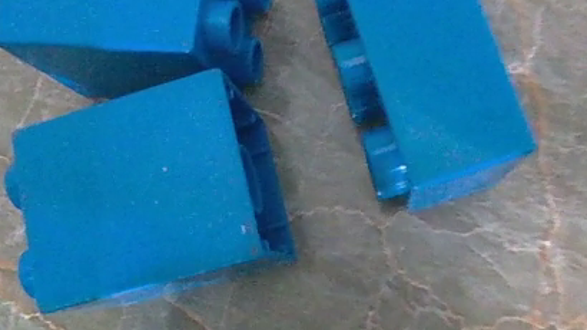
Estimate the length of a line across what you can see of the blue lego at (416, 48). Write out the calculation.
True size ≈ 2.4 cm
Edge pixels: (341, 77), (487, 22)
Size in the image = √((487 − 341)² + (77 − 22)²) = 156 px
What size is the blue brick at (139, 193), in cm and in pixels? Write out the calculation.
True size ≈ 4.7 cm
Edge pixels: (26, 223), (272, 159)
Size in the image = √((272 − 26)² + (223 − 159)²) = 254 px
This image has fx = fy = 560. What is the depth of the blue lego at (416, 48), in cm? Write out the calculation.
Depth = focal length × true size / size in the image = 560 × 2.4 / 156 = 8.6 cm
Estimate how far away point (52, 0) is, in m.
0.097
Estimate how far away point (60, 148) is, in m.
0.093
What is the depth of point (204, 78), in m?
0.090
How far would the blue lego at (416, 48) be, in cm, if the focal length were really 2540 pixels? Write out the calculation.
Depth = focal length × true size / size in the image = 2540 × 2.4 / 156 = 39.1 cm
